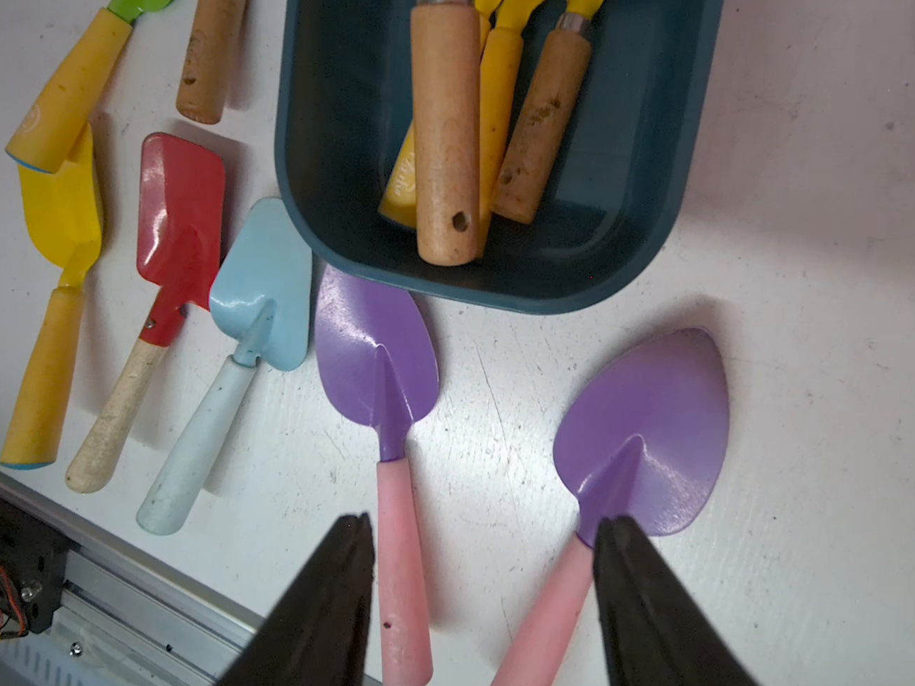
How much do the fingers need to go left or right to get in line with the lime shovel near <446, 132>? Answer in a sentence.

To line the gripper up with the lime shovel near <446, 132>, it needs to move 0.8 in left.

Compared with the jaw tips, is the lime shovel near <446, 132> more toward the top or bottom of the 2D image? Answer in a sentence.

The lime shovel near <446, 132> is nearer the top of the 2D image than the jaw tips.

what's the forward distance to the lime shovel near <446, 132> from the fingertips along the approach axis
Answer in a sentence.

In the pointing direction, the distance still to close between the jaws and the lime shovel near <446, 132> is 4.8 in.

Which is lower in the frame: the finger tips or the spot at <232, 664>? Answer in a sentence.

The spot at <232, 664> is lower in the frame.

